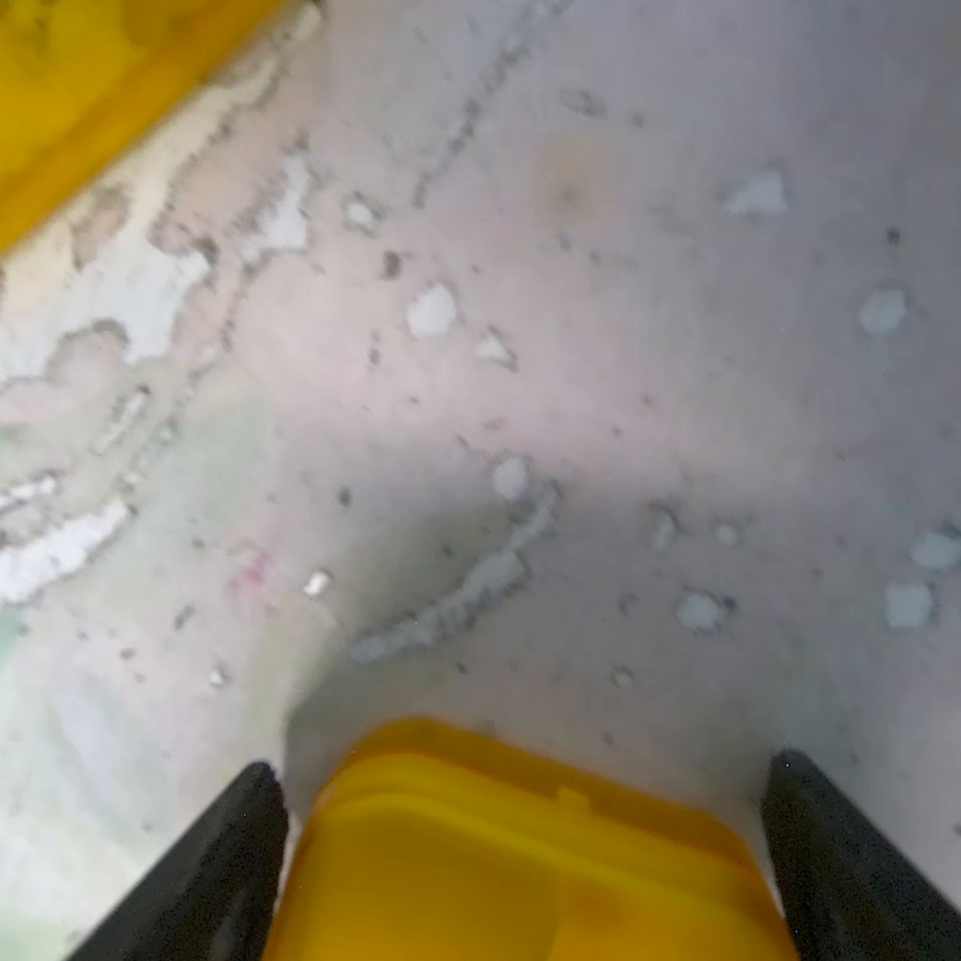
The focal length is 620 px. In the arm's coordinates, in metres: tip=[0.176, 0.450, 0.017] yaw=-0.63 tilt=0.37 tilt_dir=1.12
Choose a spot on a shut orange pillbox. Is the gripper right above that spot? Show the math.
Shut orange pillbox: pixel (527, 870)
Where the gripper would land: (512, 781)
Offset right in the image ≈ 0.002 m
Offset up in the image ≈ -0.003 m
Image right, in the arm's axes = (cos(yaw), sin(yaw)) = (cos(-0.63), sin(-0.63)) = (0.808, -0.589)
Image up, in the arm's axes = (-sin(yaw), cos(yaw)) = (0.589, 0.808)
Move = offset right * image right + offset up * image up = 0.002 * (0.808, -0.589) + (-0.003) * (0.589, 0.808) = (0.000, -0.004) m
Target = tip + move = (0.176, 0.450) + (0.000, -0.004) = (0.176, 0.446) m
Distance to move = sqrt(0.000^2 + (-0.004)^2) = 0.004 m
Lined up (within 0.02 m)? 0.004 < 0.02, so yes
